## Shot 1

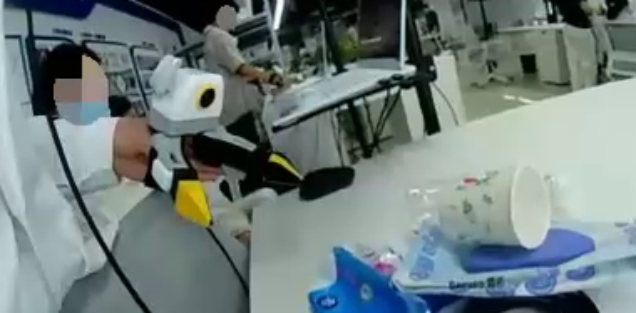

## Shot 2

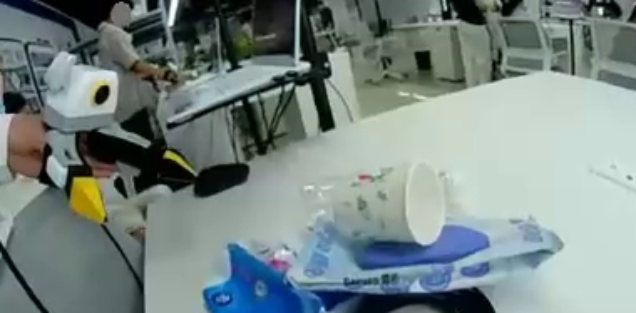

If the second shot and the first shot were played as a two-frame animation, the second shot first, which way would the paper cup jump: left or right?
right
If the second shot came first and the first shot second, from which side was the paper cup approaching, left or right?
left
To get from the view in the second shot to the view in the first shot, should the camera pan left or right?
left
